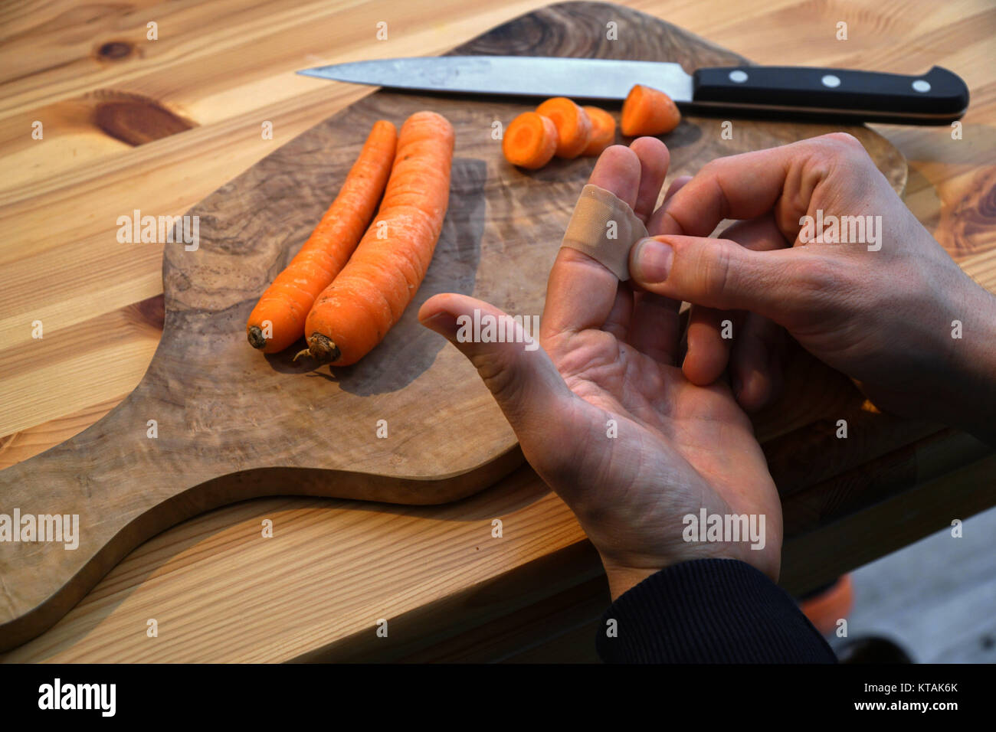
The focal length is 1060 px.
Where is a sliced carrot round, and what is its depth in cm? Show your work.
Pixel: (648, 112)
Edges: (623, 112), (680, 113)
Size in pixels = √((680 - 623)² + (113 - 112)²) = 57 px
Real size ≈ 2.9 cm
Depth = focal length · real size / size in pixels = 1060 · 2.9 / 57 = 53.9 cm
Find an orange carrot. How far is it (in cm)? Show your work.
Pixel: (388, 249)
Edges: (334, 364), (447, 122)
Size in pixels = √((447 - 334)² + (364 - 122)²) = 267 px
Real size ≈ 12.1 cm
Depth = focal length · real size / size in pixels = 1060 · 12.1 / 267 = 48.0 cm
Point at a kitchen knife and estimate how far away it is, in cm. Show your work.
Pixel: (681, 86)
Edges: (303, 70), (965, 101)
Size in pixels = √((965 - 303)² + (101 - 70)²) = 663 px
Real size ≈ 34.3 cm
Depth = focal length · real size / size in pixels = 1060 · 34.3 / 663 = 54.8 cm
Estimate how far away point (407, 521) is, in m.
0.44
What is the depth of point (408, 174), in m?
0.51
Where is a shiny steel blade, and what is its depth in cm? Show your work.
Pixel: (516, 76)
Edges: (301, 70), (689, 80)
Size in pixels = √((689 - 301)² + (80 - 70)²) = 388 px
Real size ≈ 20.4 cm
Depth = focal length · real size / size in pixels = 1060 · 20.4 / 388 = 55.7 cm
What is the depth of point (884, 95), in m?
0.54
